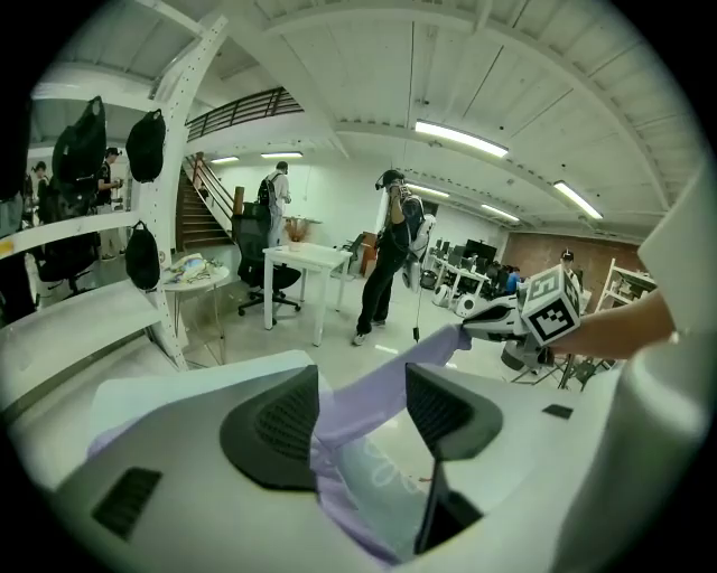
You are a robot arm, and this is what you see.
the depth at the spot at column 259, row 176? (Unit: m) Somewhere near 3.655 meters.
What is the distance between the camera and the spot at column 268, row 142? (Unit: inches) Estimated at 119.4 inches.
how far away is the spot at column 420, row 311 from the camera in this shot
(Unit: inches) Roughly 102.0 inches.
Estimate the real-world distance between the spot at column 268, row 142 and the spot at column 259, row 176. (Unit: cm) My estimate is 94.2 centimeters.
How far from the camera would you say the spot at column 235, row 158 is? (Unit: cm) Roughly 338.7 centimeters.
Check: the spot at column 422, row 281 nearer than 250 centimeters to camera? nope
